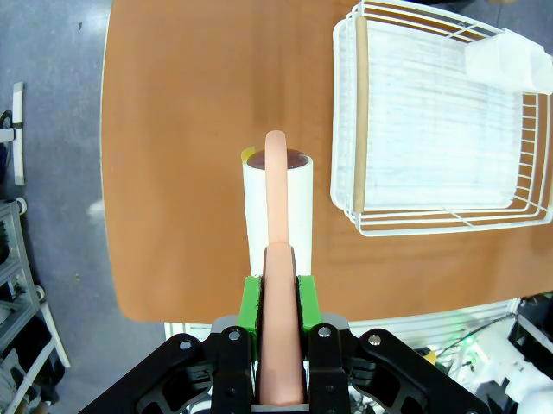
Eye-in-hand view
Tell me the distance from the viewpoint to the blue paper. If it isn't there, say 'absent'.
absent
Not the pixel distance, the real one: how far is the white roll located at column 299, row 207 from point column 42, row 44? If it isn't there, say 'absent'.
1632 mm.
